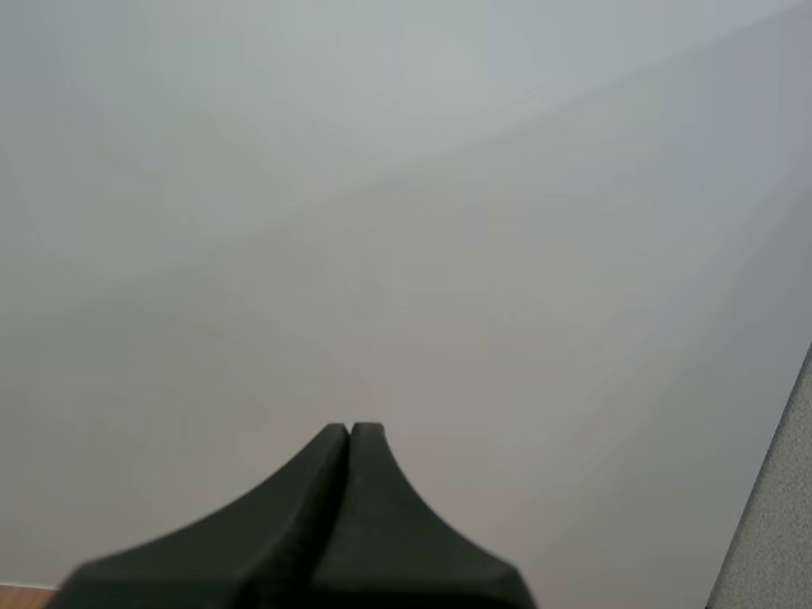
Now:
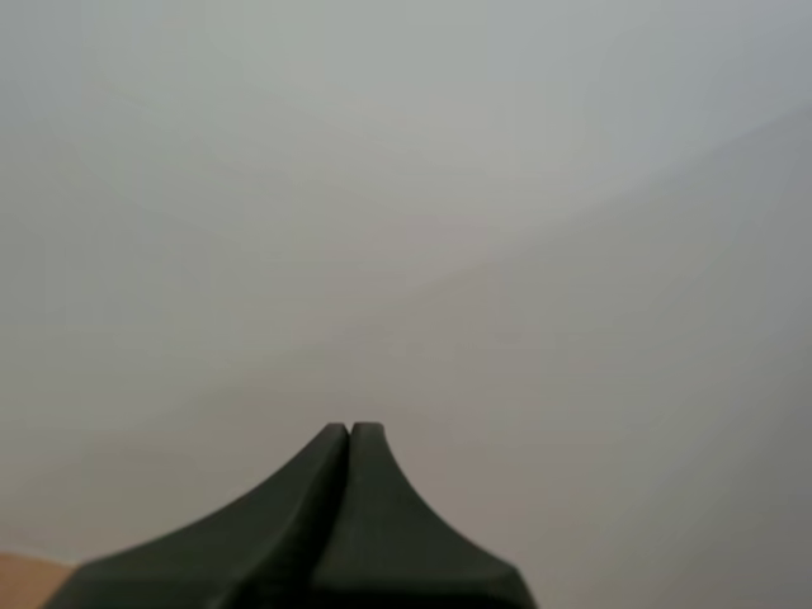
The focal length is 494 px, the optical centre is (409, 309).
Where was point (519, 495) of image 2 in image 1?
[422, 451]
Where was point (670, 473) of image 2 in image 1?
[581, 425]
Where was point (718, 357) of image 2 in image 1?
[642, 302]
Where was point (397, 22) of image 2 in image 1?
out of view
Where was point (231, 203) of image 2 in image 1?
[38, 62]
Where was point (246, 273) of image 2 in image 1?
[70, 169]
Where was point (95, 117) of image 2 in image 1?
out of view
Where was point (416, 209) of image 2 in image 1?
[310, 100]
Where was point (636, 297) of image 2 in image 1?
[565, 231]
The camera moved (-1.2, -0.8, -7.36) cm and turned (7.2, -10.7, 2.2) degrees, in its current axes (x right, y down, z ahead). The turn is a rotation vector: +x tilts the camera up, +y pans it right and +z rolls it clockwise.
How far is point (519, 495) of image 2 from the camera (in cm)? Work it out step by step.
Same point in image 1: (422, 451)
Lens distortion: small
Without the rotation = (422, 451) rotated by (-7.2, 10.7, -2.2) degrees = (526, 523)
Parallax in y = 523 − 495 = 28 px
Pixels from centre = 523 − 309 = 214 px
Depth = (focal length × move down − pixels from centre × move ahead) / parallax = (494 × (-0.8) − 214 × (-7.36)) / 28 = (-395.2 − (-1575.04)) / 28 = 1179.84 / 28 = 42.1 cm
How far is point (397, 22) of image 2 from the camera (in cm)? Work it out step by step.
Same point in image 1: out of view, so can't triangulate
Depth by eye ≈ 36.3 cm
